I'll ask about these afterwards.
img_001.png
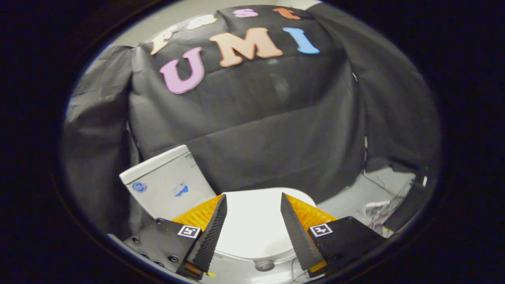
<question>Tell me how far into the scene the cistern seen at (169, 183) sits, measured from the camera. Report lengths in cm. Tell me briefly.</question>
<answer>Close to 33.2 centimeters.</answer>
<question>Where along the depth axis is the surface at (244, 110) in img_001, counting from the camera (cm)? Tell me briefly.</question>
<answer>About 62.7 centimeters from the camera.</answer>
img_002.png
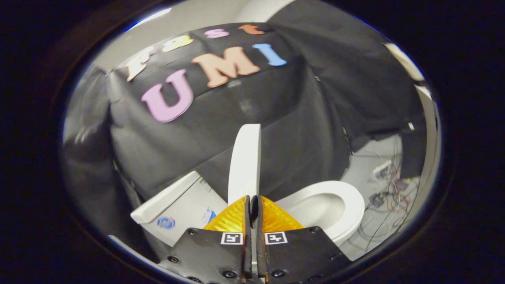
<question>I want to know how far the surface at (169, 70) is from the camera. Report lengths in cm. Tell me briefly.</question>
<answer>It's 50.2 centimeters away.</answer>
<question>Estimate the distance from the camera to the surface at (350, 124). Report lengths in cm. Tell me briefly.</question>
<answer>Depth: 88.8 centimeters.</answer>
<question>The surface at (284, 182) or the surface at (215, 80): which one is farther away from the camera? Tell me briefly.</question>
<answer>I think the surface at (284, 182).</answer>
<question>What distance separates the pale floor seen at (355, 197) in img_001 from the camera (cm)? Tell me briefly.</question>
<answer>57.6 centimeters.</answer>
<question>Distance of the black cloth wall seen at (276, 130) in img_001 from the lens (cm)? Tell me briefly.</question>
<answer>Estimated at 66.5 centimeters.</answer>
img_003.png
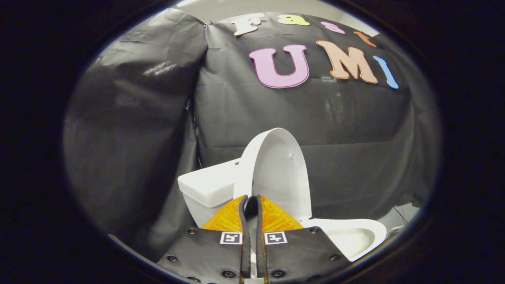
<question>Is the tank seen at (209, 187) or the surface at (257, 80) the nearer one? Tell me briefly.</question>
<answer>Going with the tank seen at (209, 187).</answer>
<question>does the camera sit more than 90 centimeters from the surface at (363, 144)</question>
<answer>no</answer>
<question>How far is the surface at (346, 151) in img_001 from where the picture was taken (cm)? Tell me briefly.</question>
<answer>Close to 70.5 centimeters.</answer>
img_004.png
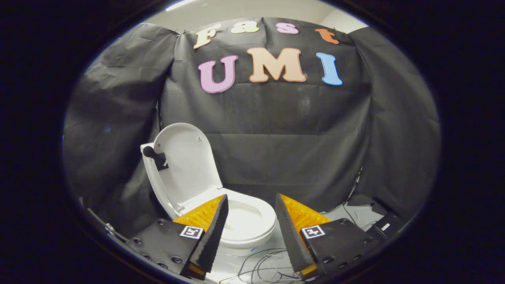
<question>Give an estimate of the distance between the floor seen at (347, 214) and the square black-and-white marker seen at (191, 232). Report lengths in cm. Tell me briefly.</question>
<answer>Straight line: 106.0 centimeters.</answer>
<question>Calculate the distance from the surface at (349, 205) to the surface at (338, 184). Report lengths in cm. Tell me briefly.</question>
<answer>Around 30.3 centimeters, point to point.</answer>
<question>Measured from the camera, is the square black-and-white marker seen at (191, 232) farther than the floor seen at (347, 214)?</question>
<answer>no</answer>
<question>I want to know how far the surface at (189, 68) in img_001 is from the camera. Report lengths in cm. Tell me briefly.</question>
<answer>Estimated at 51.7 centimeters.</answer>
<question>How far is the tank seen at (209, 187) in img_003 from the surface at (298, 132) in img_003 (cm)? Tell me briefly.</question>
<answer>Looks like 50.2 centimeters.</answer>
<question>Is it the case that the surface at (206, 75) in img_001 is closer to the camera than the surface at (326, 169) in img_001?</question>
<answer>yes</answer>
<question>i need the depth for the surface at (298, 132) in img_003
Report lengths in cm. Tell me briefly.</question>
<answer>Looks like 56.8 centimeters.</answer>
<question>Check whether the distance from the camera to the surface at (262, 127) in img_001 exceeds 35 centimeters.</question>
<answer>yes</answer>
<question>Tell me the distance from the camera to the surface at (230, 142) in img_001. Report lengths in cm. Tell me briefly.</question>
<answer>About 67.5 centimeters from the camera.</answer>
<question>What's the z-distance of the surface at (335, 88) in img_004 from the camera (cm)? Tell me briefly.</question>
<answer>Depth: 62.3 centimeters.</answer>
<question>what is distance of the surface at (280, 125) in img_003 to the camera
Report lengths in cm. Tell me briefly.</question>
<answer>It's roughly 58.0 centimeters from the lens.</answer>
